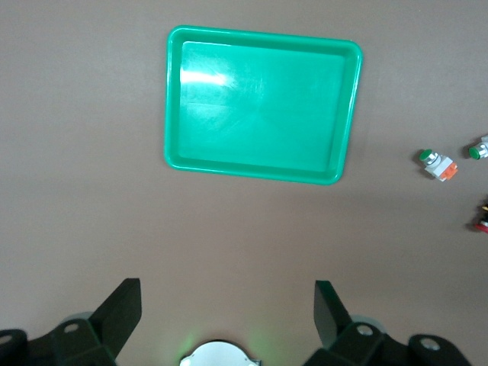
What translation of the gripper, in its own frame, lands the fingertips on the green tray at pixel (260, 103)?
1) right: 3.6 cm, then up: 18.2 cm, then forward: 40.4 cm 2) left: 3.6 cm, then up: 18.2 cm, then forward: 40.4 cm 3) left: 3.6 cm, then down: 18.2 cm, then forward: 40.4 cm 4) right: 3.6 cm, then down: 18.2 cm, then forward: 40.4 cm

1

